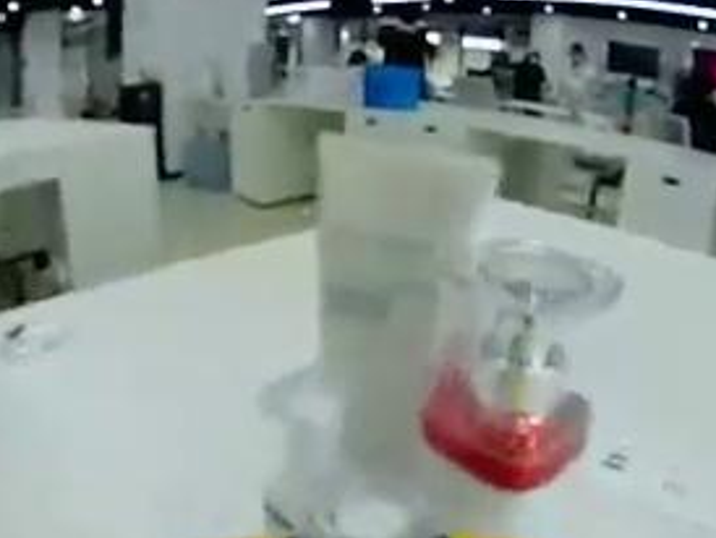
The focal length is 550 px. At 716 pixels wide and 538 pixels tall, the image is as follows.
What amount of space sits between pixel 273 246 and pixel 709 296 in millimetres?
532

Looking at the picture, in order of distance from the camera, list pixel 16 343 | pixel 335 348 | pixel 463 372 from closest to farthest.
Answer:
1. pixel 463 372
2. pixel 335 348
3. pixel 16 343

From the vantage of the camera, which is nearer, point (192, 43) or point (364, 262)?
point (364, 262)

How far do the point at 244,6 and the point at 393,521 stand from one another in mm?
4903

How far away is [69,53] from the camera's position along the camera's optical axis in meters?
4.682

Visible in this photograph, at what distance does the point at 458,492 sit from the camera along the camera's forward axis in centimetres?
11.8

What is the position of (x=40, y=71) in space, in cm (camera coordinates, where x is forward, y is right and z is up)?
(456.1, -316.8, 200.9)

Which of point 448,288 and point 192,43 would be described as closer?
point 448,288

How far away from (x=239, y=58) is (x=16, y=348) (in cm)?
409.8

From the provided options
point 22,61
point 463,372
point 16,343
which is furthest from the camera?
point 22,61

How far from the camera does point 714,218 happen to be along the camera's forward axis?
1.716 meters

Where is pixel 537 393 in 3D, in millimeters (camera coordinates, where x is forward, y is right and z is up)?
(119, 41, -28)

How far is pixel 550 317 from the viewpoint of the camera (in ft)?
0.379

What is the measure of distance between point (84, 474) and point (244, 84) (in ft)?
12.528

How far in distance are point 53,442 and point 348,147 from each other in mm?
269

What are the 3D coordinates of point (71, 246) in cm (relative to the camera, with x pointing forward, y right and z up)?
(175.2, -101.2, 8.9)

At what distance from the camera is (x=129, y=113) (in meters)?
4.301

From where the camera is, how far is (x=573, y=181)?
3.834 meters

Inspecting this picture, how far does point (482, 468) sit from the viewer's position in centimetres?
11.7

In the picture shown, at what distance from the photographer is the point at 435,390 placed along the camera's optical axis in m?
0.136

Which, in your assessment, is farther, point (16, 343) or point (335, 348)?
point (16, 343)

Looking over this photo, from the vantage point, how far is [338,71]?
326.9 centimetres

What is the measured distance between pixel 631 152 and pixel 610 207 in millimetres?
1818
